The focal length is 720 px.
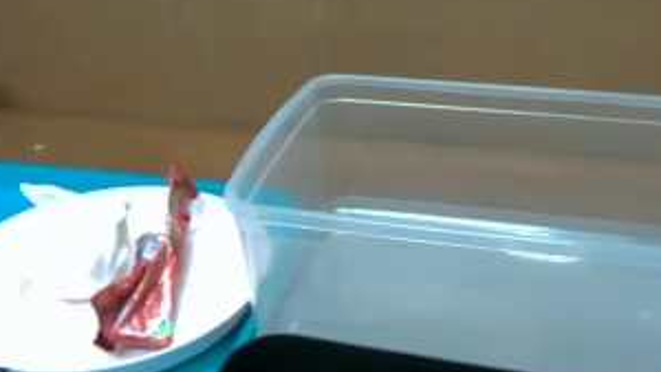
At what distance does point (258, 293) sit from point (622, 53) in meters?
0.382

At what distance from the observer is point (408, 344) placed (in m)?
0.336

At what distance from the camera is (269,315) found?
0.351m

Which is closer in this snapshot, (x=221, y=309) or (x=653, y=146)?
(x=221, y=309)

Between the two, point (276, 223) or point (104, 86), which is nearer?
point (276, 223)

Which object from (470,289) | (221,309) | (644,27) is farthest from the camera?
(644,27)

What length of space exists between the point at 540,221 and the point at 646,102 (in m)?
0.104

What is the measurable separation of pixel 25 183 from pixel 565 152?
40.0 cm

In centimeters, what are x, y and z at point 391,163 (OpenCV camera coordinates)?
(4.3, -1.6, 49.4)

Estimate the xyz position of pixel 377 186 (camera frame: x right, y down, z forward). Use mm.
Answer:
(34, 0, 502)

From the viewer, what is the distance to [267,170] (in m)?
0.381

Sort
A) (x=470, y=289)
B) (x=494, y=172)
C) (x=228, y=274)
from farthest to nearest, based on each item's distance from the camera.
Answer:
(x=494, y=172) → (x=228, y=274) → (x=470, y=289)

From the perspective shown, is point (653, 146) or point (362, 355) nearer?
point (362, 355)

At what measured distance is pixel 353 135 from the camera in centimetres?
48.3

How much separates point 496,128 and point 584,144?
0.191 ft

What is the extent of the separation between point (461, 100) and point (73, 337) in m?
0.272

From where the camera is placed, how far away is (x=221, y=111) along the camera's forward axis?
673 mm

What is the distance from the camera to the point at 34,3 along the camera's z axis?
0.668 m

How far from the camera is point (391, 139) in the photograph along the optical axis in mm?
485

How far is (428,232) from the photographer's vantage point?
30.1 cm

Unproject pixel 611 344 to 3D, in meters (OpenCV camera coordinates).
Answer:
(0.122, 0.068, 0.306)

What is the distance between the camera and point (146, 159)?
0.615m

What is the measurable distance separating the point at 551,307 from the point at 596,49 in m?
0.332
